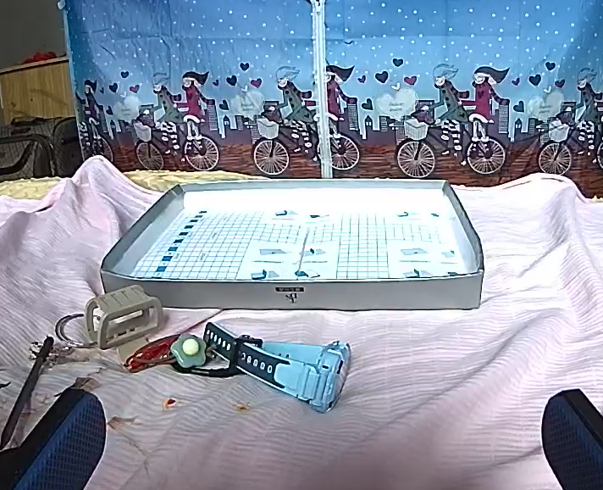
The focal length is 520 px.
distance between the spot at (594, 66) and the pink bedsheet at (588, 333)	1002 mm.
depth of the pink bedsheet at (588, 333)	361 mm.
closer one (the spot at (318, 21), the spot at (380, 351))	The spot at (380, 351).
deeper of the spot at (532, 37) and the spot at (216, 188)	The spot at (532, 37).
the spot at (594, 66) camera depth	1075 mm.
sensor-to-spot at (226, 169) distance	1373 mm.
